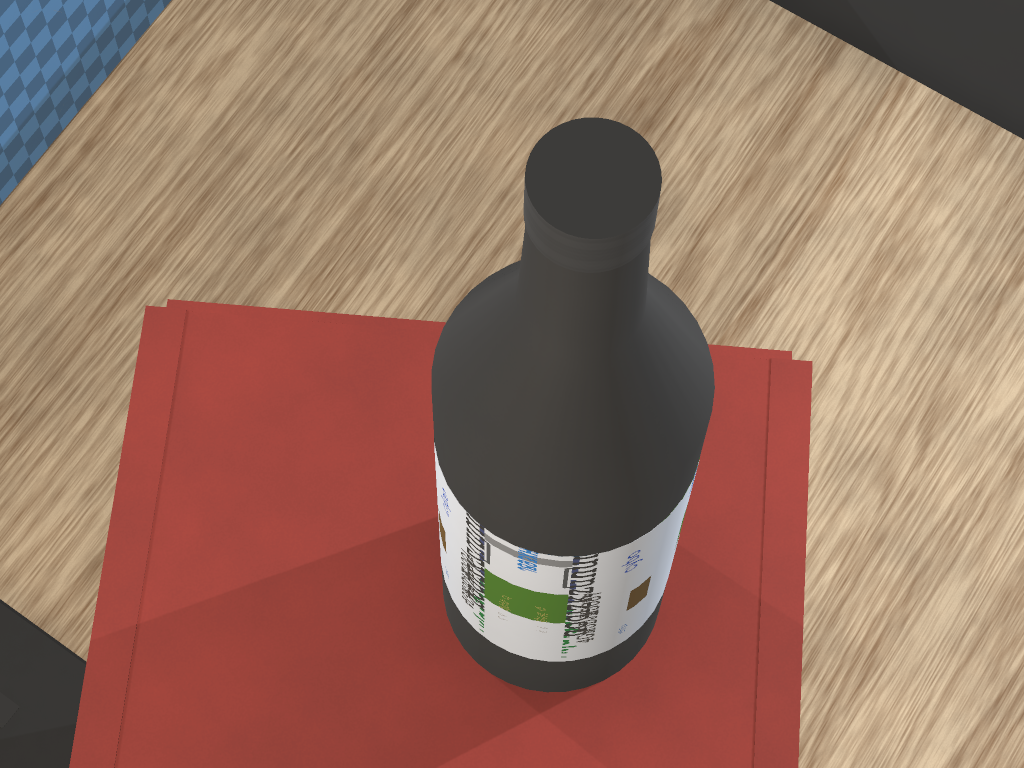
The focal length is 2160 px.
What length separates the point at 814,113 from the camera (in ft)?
4.785

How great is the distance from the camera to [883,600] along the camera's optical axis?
52.30 inches

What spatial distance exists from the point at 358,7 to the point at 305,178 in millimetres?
136

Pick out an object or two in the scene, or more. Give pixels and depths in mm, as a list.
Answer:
- bottle (568,423): 540 mm

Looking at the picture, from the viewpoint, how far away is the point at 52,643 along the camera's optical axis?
1.299 meters

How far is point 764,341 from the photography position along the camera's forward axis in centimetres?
139.4

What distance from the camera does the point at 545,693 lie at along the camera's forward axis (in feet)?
2.413

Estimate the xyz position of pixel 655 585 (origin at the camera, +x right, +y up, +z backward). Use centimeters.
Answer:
(4.4, -6.2, -66.9)

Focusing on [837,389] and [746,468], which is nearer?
[746,468]

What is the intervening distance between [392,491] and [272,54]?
765 mm

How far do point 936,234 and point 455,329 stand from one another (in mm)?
908

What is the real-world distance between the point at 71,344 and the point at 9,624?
191 millimetres

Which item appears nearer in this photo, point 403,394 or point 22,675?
point 403,394

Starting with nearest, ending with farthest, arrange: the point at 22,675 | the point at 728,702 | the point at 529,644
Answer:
the point at 529,644 < the point at 728,702 < the point at 22,675

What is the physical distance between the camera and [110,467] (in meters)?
1.355

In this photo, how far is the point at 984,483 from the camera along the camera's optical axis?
135.8 cm

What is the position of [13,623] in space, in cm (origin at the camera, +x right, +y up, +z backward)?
(-30.1, -14.5, -130.3)

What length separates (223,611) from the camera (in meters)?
0.745
